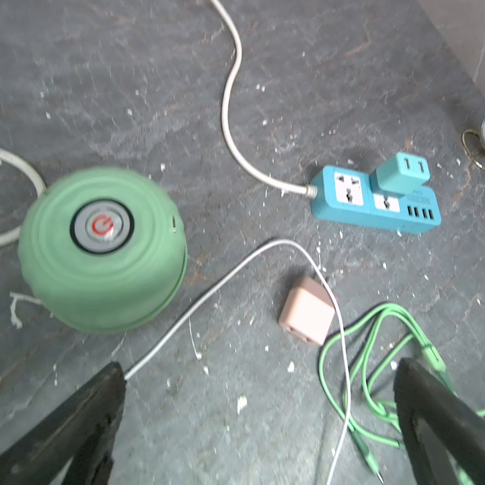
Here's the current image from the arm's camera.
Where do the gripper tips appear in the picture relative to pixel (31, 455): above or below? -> Above.
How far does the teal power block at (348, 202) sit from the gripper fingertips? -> 0.246 meters.
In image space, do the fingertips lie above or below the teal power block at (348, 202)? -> Below.
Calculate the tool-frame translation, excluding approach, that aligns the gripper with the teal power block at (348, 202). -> 0.095 meters right, then 0.038 meters down.
